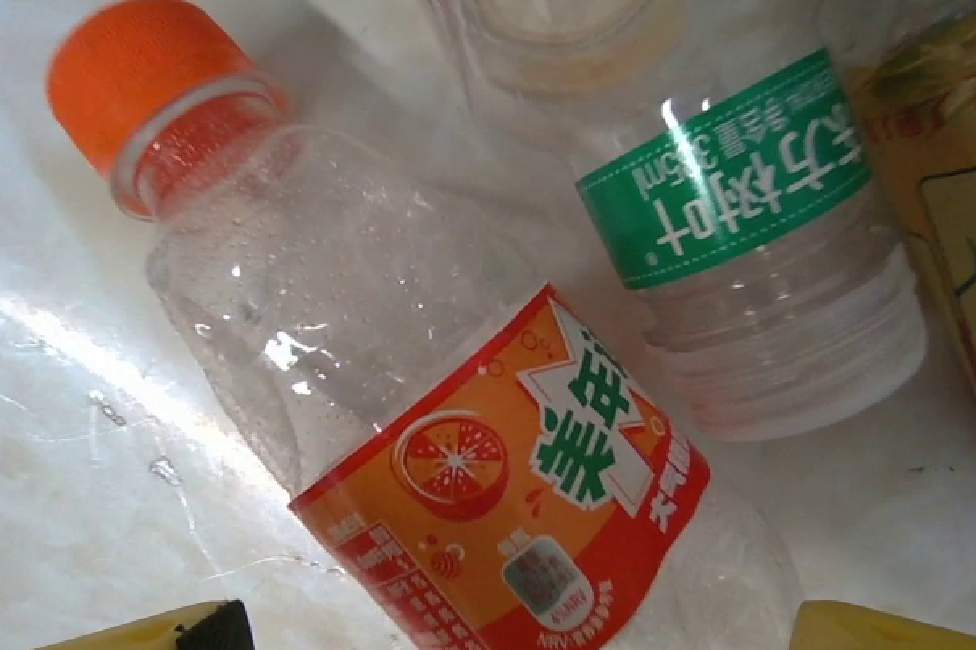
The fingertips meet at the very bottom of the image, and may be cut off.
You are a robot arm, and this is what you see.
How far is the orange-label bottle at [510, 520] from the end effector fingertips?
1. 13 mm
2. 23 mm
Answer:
2
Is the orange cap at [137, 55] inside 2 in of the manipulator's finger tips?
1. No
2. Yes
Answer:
1
